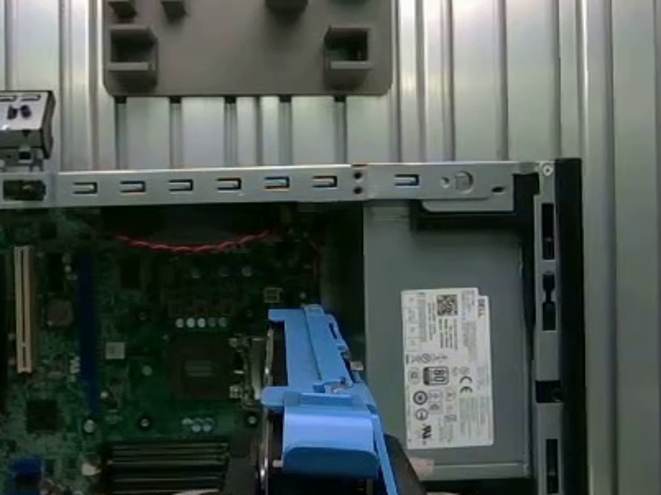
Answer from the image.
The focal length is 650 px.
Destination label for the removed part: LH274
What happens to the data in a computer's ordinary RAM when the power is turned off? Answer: It is lost
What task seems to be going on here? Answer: Working on an open desktop computer
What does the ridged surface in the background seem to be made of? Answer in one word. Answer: Metal
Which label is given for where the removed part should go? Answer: The removed part should go to LH274.
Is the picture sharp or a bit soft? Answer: The picture is a bit soft, with fine details slightly blurred.
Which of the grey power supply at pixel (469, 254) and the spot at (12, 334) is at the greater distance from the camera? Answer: spot at (12, 334)
